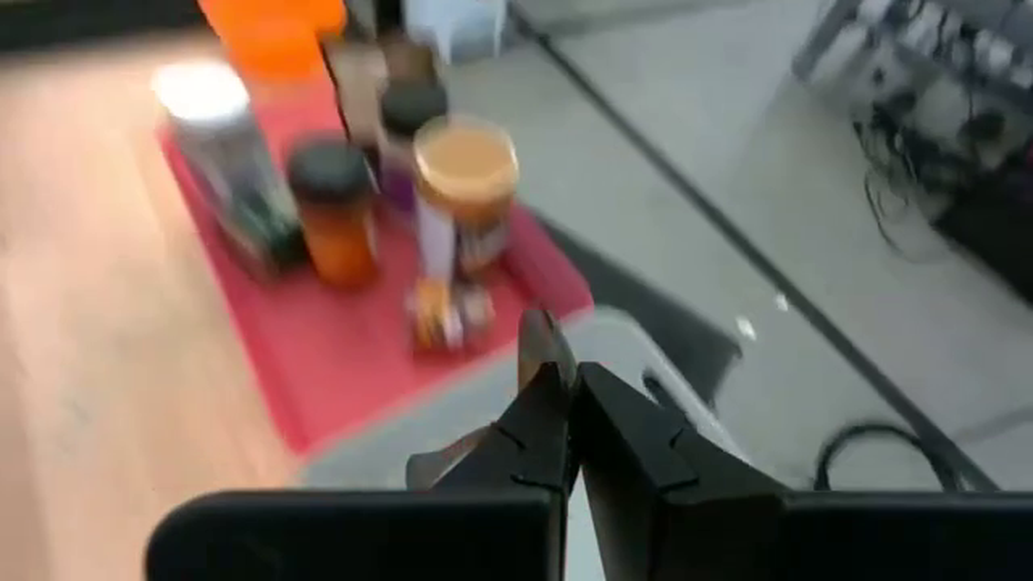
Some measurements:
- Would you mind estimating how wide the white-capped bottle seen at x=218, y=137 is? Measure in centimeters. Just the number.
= 4.3
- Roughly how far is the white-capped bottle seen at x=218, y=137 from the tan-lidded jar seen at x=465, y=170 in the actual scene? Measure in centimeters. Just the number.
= 15.0
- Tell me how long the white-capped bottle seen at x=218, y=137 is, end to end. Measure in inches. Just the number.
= 5.1
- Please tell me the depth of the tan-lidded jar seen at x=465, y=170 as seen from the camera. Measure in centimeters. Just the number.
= 29.2
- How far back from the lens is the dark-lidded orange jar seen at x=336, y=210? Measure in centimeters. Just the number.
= 29.6
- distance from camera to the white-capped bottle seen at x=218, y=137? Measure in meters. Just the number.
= 0.305
